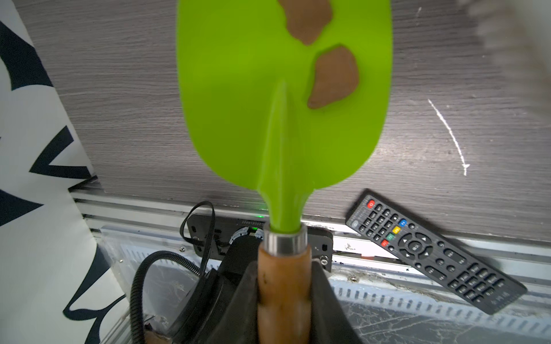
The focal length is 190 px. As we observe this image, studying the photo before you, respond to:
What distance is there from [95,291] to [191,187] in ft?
1.027

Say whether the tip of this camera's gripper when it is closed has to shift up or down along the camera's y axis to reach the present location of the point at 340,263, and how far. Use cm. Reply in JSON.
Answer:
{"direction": "down", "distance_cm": 6.6}

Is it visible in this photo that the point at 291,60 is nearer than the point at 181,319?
Yes

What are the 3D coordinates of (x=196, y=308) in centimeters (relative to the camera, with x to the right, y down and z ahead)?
(-7.3, 11.5, 16.6)

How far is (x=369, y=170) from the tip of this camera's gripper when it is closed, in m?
0.137

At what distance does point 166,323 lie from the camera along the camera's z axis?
0.414 m

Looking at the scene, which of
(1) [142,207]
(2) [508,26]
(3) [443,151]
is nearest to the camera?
(2) [508,26]

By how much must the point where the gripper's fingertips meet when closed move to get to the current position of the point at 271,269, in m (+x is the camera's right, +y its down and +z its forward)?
(-0.004, -0.015, -0.026)

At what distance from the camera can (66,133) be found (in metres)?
0.287

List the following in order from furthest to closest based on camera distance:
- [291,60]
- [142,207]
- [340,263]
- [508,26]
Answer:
1. [142,207]
2. [340,263]
3. [508,26]
4. [291,60]

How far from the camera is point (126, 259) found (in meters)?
0.345

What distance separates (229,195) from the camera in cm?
24.0

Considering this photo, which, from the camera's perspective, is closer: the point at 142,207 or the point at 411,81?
the point at 411,81

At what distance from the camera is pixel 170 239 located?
0.297 meters

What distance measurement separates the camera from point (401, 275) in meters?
0.231

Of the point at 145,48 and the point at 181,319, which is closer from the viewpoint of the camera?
the point at 181,319

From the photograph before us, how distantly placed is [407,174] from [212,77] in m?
0.192

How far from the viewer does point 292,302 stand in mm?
66

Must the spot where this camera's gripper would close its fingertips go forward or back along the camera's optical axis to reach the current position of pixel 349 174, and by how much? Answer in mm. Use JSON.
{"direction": "back", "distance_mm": 22}

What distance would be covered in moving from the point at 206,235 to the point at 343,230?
18.0 cm

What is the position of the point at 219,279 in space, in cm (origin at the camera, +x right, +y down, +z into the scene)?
(-6.1, 10.6, 19.2)

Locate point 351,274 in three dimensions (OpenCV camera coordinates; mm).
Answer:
(89, 129, 244)

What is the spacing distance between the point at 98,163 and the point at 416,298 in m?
0.451

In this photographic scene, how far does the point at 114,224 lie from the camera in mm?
310

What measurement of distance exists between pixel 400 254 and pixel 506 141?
0.428 feet

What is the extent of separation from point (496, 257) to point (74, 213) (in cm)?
56.6

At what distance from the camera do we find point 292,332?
0.060 meters
